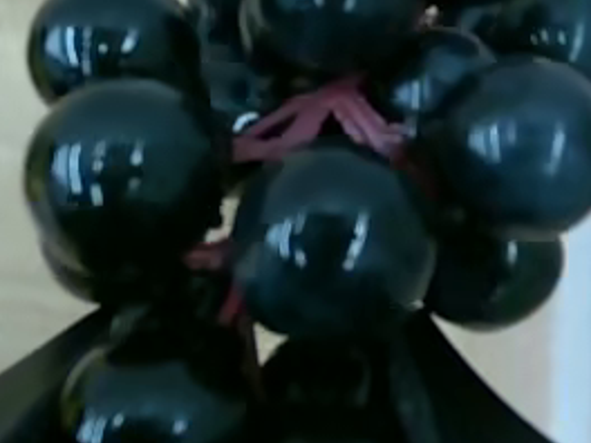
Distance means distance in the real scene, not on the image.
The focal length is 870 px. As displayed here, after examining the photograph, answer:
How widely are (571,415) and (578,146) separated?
140 mm

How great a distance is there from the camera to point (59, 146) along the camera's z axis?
9.2cm

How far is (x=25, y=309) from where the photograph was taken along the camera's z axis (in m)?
0.201

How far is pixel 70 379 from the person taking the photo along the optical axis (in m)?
0.095

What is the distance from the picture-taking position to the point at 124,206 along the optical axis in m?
0.092

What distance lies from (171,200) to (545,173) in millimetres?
40

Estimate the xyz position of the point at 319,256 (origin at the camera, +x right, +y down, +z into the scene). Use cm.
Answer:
(0.2, 0.3, 8.8)

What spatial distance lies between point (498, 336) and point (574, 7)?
12.3 cm

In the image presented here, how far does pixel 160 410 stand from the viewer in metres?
0.089

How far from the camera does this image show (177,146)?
0.094 metres

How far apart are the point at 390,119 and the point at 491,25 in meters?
0.020

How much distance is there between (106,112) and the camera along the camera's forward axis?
93mm

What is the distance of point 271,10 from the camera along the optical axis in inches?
3.93

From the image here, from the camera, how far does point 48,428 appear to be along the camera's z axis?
8.9 cm

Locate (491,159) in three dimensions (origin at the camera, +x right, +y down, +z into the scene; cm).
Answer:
(2.1, -0.7, 9.3)

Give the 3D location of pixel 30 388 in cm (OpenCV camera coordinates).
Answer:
(-2.7, 1.7, 9.3)
